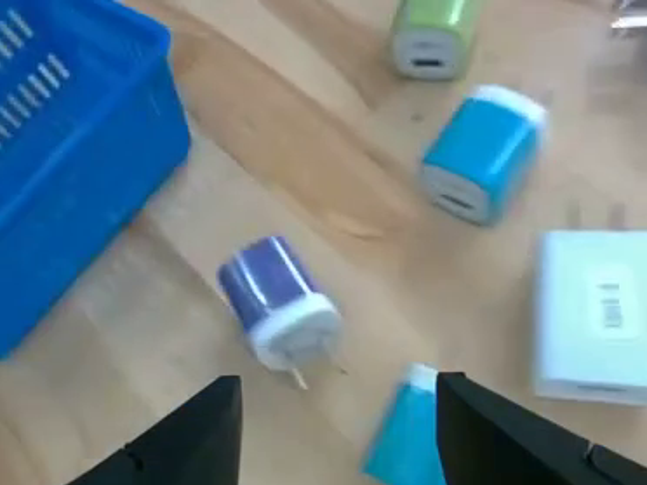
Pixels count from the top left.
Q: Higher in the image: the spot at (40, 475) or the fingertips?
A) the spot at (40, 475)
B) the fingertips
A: B
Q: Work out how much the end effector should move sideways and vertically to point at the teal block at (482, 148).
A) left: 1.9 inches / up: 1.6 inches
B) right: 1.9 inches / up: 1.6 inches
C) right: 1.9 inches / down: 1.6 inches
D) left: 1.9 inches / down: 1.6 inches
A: B
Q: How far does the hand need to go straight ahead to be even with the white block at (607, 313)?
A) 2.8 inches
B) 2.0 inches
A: B
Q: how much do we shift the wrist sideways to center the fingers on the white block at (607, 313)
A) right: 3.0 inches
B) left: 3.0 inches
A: A
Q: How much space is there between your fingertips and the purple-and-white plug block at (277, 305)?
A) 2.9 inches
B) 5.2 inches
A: A
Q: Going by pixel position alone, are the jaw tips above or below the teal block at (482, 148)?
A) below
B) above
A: A
